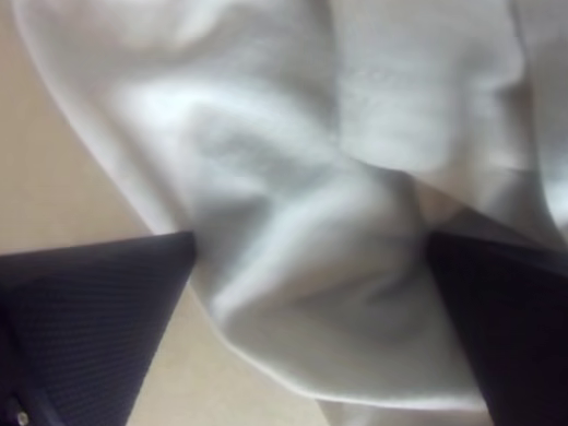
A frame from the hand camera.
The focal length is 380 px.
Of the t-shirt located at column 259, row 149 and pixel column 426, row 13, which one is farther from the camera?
The t-shirt located at column 259, row 149.

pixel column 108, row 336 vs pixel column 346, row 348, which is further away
Pixel column 346, row 348.

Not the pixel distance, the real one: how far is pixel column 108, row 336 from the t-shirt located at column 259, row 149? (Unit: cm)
Approx. 6.6 cm.

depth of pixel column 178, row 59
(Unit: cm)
Approx. 10.6 cm.

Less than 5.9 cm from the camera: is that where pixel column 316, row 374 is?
No.

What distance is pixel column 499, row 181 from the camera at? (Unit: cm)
Approx. 9.1 cm.

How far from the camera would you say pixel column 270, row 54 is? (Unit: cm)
Approx. 10.1 cm.

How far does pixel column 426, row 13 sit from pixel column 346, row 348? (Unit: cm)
Approx. 9.9 cm.

